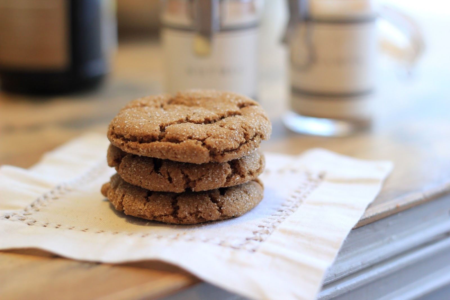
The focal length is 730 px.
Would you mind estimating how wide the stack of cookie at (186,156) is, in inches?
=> 3.1
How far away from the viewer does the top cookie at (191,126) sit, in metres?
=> 0.330
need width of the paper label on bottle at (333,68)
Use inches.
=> 2.2
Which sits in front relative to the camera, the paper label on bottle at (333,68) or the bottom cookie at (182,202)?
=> bottom cookie
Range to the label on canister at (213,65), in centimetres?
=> 47.3
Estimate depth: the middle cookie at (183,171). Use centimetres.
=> 32.6
